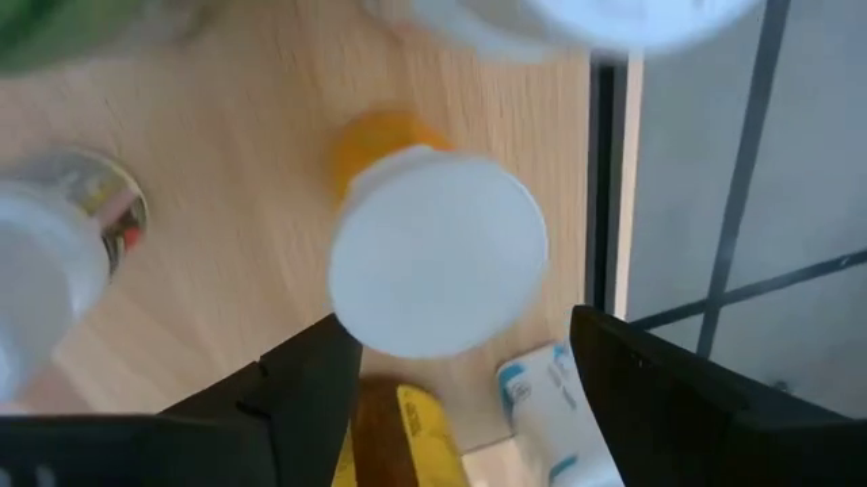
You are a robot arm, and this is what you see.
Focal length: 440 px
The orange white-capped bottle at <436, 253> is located 3.2 cm from the end effector's fingertips.
